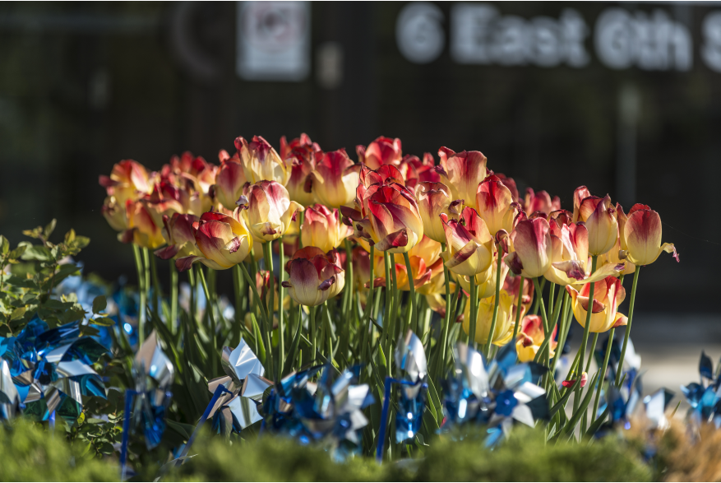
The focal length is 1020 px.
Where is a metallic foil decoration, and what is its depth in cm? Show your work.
Location: (152, 390)
Edges: (150, 448), (153, 331)
Size in the image = √((153 − 150)² + (448 − 331)²) = 117 px
Actual size ≈ 13.5 cm
Depth = focal length × actual size / size in the image = 1020 × 13.5 / 117 = 117.7 cm
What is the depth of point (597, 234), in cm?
128.4
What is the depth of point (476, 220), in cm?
127.4
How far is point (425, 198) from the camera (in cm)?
129.9
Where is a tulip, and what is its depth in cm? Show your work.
Location: (219, 241)
Edges: (179, 270), (245, 223)
Size in the image = √((245 − 179)² + (270 − 223)²) = 81 px
Actual size ≈ 10.5 cm
Depth = focal length × actual size / size in the image = 1020 × 10.5 / 81 = 132.2 cm
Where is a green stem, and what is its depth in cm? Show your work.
Location: (280, 308)
Edges: (279, 379), (280, 239)
Size in the image = √((280 − 279)² + (379 − 239)²) = 140 px
Actual size ≈ 18.5 cm
Depth = focal length × actual size / size in the image = 1020 × 18.5 / 140 = 134.8 cm
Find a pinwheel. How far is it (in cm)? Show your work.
Location: (321, 408)
Edges: (264, 404), (362, 413)
Size in the image = √((362 − 264)² + (413 − 404)²) = 98 px
Actual size ≈ 10.9 cm
Depth = focal length × actual size / size in the image = 1020 × 10.9 / 98 = 113.4 cm
